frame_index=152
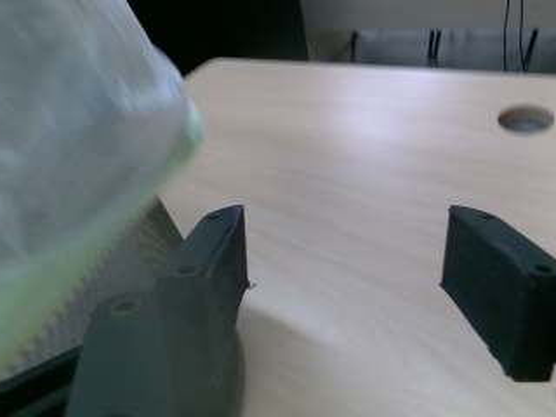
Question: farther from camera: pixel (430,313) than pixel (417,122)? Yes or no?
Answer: No.

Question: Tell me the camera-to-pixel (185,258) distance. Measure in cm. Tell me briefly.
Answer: The depth is 8 cm.

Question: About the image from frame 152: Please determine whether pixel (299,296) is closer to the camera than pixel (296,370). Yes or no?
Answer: No.

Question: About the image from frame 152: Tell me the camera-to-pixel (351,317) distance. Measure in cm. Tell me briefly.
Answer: Depth: 26 cm.

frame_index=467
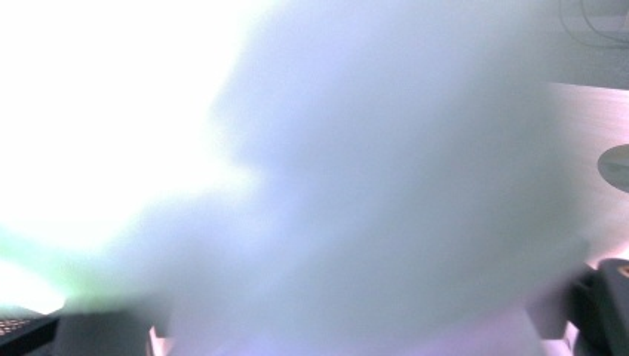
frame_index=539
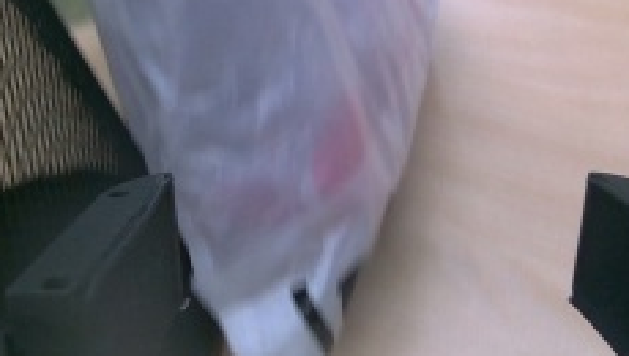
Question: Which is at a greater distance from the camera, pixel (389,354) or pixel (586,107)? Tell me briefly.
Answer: Pixel (586,107) is more distant.

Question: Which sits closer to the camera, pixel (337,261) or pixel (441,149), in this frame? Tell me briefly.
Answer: Should be pixel (337,261).

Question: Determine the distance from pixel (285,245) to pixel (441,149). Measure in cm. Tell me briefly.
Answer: 11 cm or so.

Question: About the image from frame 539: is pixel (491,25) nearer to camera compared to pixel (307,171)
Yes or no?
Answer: No.

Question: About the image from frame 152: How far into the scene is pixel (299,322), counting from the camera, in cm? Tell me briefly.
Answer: Close to 27 cm.

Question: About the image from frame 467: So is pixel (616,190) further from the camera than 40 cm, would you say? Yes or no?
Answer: No.

